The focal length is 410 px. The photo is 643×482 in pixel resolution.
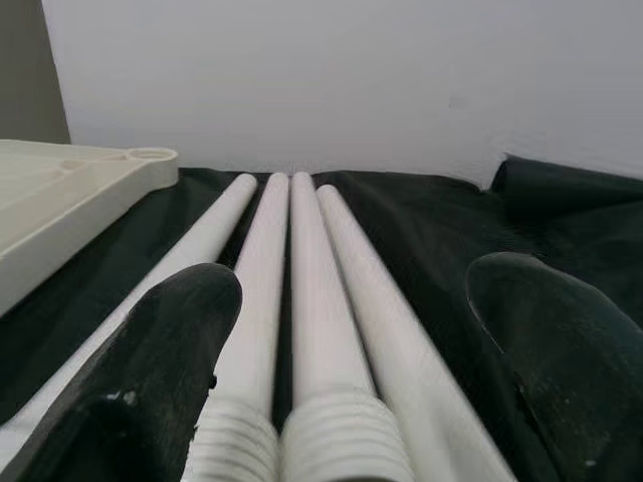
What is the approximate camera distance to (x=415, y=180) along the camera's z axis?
53.0 centimetres

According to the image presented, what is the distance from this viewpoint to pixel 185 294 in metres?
0.077

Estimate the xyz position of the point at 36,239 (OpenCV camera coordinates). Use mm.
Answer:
(-196, 2, 277)

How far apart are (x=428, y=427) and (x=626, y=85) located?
0.559 meters

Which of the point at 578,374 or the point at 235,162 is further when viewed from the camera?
the point at 235,162

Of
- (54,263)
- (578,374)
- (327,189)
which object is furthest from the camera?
(327,189)

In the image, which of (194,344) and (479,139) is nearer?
(194,344)

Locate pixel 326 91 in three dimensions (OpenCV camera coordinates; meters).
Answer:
(0.005, -0.184, 0.516)

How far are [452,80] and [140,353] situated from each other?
1.751 ft

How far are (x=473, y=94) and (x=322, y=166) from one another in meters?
0.214

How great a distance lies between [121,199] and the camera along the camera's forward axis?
15.00 inches

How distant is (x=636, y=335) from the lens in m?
0.063

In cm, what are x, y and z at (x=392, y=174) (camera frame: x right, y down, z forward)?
(9.4, -8.3, 54.4)

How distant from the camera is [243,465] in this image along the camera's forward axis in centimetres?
11.7

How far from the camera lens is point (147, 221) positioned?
0.383 meters

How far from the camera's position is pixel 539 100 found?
51.7 centimetres

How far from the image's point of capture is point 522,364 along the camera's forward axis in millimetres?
78

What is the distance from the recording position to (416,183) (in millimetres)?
526

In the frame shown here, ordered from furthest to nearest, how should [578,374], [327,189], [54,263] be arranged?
[327,189] → [54,263] → [578,374]

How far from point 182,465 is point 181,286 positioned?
32 mm

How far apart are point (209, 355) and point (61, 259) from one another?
27.3cm

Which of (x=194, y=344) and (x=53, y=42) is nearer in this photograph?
(x=194, y=344)

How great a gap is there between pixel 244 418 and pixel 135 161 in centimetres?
38.3
